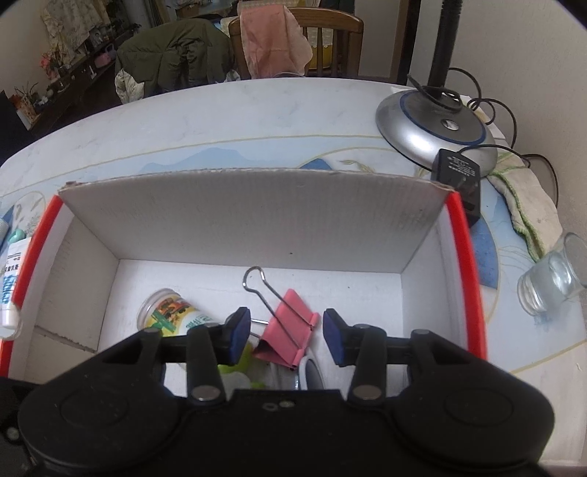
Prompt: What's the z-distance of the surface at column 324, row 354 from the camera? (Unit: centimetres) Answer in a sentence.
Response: From the viewpoint of this photo, the surface at column 324, row 354 is 19.3 centimetres away.

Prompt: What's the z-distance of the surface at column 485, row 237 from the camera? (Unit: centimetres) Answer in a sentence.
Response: From the viewpoint of this photo, the surface at column 485, row 237 is 23.1 centimetres away.

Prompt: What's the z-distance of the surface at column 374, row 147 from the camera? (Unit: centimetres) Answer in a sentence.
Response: From the viewpoint of this photo, the surface at column 374, row 147 is 30.0 centimetres away.

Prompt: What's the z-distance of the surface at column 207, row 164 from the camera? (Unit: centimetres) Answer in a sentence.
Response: From the viewpoint of this photo, the surface at column 207, row 164 is 30.2 centimetres away.

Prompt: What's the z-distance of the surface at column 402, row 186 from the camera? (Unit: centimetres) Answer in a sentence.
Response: From the viewpoint of this photo, the surface at column 402, row 186 is 13.5 centimetres away.

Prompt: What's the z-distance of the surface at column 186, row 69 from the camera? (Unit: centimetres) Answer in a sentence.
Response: From the viewpoint of this photo, the surface at column 186, row 69 is 91.6 centimetres away.

